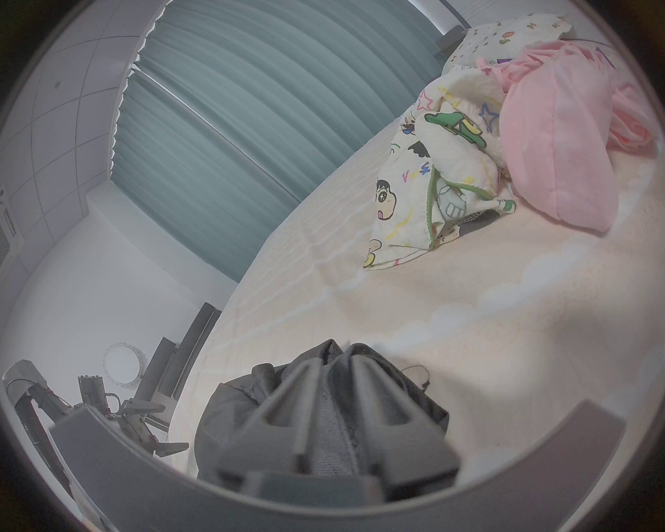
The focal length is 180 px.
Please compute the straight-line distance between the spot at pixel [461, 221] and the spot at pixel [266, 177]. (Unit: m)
1.61 metres
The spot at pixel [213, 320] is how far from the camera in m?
1.92 metres
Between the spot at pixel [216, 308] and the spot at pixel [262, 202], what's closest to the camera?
The spot at pixel [262, 202]
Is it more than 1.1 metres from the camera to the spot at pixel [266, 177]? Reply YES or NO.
YES
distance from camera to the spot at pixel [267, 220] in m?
1.69 metres
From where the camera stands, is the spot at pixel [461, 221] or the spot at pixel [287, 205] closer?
The spot at pixel [461, 221]
